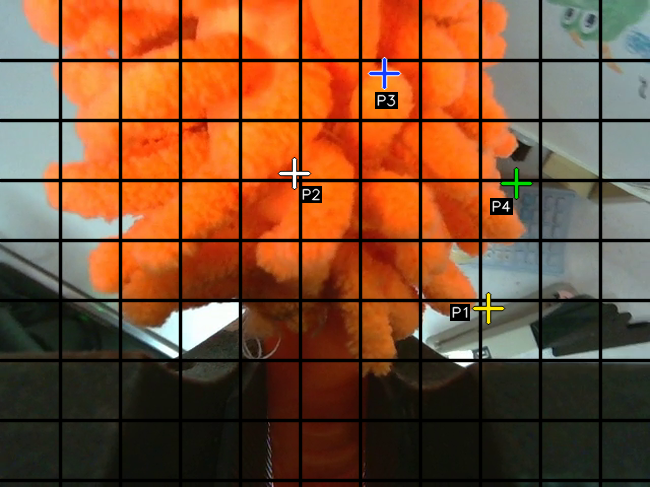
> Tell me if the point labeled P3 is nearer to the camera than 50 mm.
No
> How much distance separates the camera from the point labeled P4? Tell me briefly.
Roughly 367 mm.
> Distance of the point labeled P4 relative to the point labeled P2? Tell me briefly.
approx 355 mm
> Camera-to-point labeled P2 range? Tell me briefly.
Somewhere near 64 mm.
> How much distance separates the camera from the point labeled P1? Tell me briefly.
Roughly 389 mm.
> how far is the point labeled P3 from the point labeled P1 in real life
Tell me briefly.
About 370 mm apart.
